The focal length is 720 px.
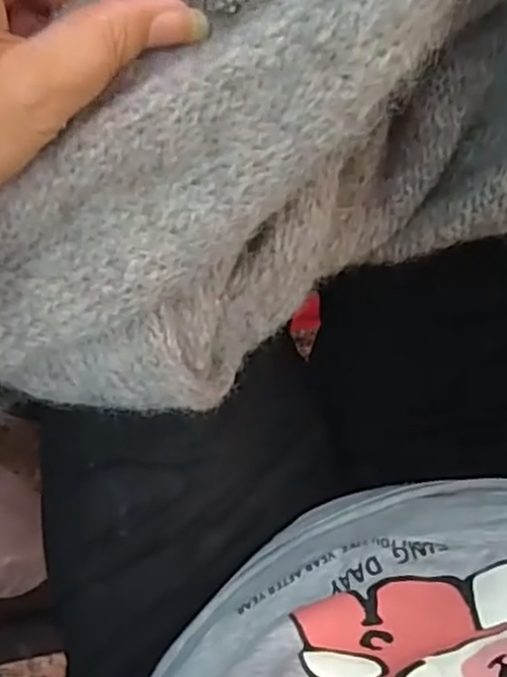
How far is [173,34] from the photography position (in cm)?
21.5

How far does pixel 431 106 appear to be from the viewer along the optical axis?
28.2 centimetres

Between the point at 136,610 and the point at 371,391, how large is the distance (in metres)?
0.167

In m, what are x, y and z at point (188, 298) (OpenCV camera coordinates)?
(-0.023, -0.014, 0.256)

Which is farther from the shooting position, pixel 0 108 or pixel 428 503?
pixel 428 503

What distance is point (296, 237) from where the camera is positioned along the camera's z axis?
0.854ft

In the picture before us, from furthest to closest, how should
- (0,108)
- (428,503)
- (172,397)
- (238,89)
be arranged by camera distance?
(428,503), (172,397), (238,89), (0,108)

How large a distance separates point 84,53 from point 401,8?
0.270 ft

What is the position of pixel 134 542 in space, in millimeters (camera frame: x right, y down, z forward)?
(-55, 95, 329)

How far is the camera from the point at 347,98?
201 mm

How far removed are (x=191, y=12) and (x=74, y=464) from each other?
0.206 m

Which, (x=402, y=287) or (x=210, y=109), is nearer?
(x=210, y=109)

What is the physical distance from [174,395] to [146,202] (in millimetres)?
79

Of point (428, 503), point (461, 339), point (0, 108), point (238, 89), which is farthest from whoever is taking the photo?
point (461, 339)

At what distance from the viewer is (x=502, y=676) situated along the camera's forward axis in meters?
0.206

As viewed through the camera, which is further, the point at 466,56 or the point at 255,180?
the point at 466,56

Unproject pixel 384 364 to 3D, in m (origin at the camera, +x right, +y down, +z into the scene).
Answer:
(0.071, 0.015, 0.391)

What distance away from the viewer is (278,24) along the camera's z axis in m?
0.201

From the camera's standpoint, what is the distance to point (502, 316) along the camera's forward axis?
0.364 m

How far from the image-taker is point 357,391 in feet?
1.294

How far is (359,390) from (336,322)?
0.039 m

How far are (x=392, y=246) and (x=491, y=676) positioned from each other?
170mm

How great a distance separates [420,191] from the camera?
0.295 meters
